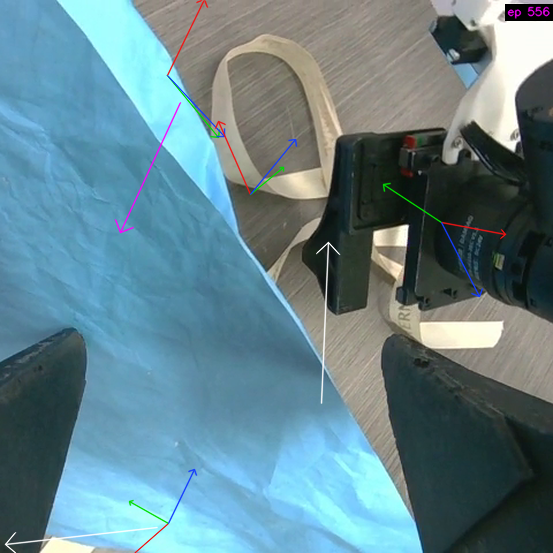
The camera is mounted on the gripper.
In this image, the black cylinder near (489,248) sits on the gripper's right.
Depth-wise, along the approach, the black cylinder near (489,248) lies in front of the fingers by 74 millimeters.
